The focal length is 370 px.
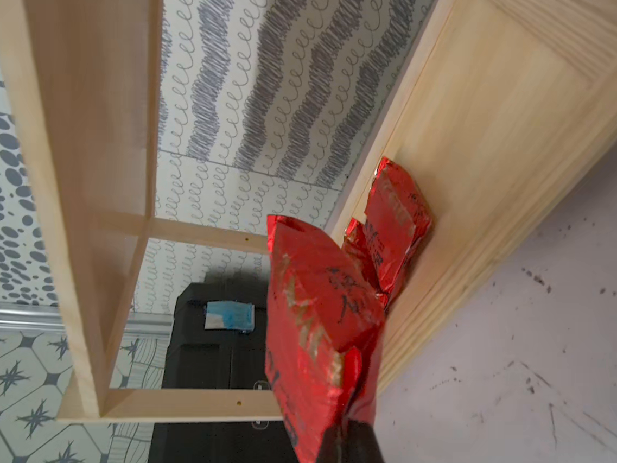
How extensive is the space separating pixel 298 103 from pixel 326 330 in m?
0.374

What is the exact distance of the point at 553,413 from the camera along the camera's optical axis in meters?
0.155

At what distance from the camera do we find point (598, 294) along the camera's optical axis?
0.472 ft

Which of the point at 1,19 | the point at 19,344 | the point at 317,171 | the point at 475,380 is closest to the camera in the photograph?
the point at 1,19

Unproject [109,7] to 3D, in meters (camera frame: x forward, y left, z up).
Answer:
(0.159, 0.080, 0.085)

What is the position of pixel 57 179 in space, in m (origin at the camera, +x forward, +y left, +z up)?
(0.129, 0.081, 0.016)

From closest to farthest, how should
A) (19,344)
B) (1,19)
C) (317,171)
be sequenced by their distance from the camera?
1. (1,19)
2. (317,171)
3. (19,344)

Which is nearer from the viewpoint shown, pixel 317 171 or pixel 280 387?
pixel 280 387

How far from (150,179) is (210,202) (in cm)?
20.4

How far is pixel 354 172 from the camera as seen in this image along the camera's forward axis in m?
0.457

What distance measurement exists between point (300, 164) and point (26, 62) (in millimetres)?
397

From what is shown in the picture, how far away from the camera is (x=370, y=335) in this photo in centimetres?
8.8

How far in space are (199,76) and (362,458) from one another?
40.2 cm

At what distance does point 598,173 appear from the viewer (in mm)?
151

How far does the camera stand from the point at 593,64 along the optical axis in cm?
13.7

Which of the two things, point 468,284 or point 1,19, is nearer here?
point 1,19

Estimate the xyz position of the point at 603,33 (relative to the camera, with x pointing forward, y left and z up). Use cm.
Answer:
(13.4, -11.7, 7.3)

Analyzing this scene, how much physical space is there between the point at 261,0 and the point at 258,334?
412 mm

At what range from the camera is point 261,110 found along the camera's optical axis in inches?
17.02

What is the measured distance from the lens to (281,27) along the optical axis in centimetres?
36.9

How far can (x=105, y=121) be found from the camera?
17.8 centimetres

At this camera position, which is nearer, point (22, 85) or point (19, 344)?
point (22, 85)

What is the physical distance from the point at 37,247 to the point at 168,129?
0.307 metres
